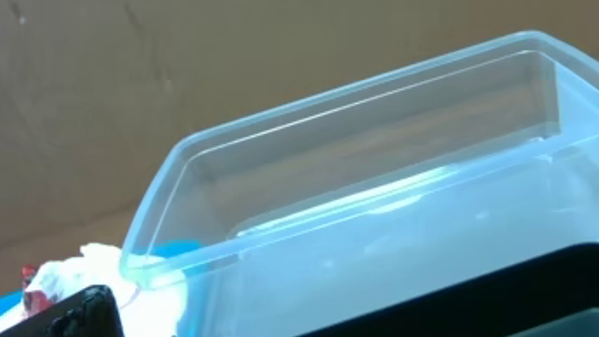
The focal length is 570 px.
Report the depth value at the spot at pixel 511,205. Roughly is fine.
0.30 metres
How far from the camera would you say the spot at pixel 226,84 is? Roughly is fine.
0.61 metres
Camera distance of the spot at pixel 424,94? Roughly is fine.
0.46 metres
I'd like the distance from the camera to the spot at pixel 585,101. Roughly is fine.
0.35 metres
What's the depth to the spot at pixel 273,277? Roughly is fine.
0.32 metres
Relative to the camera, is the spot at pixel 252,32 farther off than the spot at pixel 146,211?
yes
